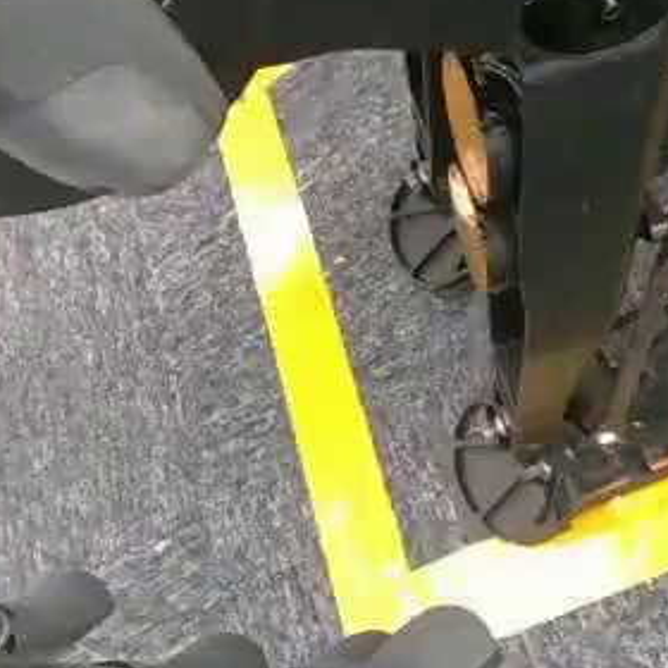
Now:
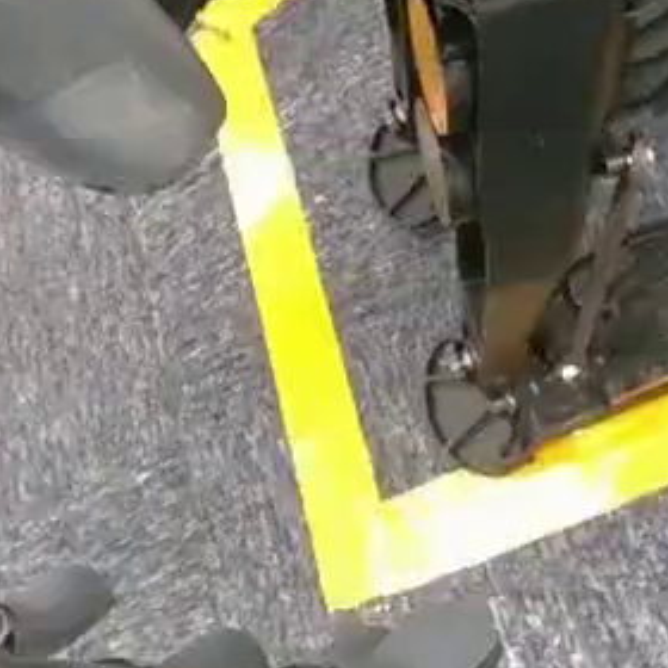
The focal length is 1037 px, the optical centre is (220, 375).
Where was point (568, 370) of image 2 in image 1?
[605, 436]
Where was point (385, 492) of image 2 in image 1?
[414, 560]
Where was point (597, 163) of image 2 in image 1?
[643, 227]
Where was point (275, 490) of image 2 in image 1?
[299, 558]
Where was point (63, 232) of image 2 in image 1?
[78, 295]
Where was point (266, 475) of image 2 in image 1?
[289, 543]
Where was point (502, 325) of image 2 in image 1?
[539, 389]
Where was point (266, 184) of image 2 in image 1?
[283, 245]
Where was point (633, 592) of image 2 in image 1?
out of view
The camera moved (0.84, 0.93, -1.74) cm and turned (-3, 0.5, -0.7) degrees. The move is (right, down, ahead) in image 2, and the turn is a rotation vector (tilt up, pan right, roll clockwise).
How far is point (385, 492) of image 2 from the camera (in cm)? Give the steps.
In image 1: (414, 560)
Lens distortion: small
With the camera's turn undone = (414, 560) rotated by (3, -0.5, 0.7) degrees = (401, 506)
Disparity in x = 401 - 385 = 16 px
Pixels from centre = 401 - 220 = 181 px
Depth = (focal length * move right - pixels from centre * move ahead) / disparity = (1037 * 0.84 - 181 * (-1.74)) / 16 = (871.08 - (-314.94)) / 16 = 1186.02 / 16 = 74.1 cm
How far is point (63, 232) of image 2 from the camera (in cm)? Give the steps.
In image 1: (78, 295)
Lens distortion: small
With the camera's turn undone = (78, 295) rotated by (3, -0.5, 0.7) degrees = (69, 238)
Disparity in x = 69 - 63 = 6 px, too small to triangulate
Depth: about 105.1 cm
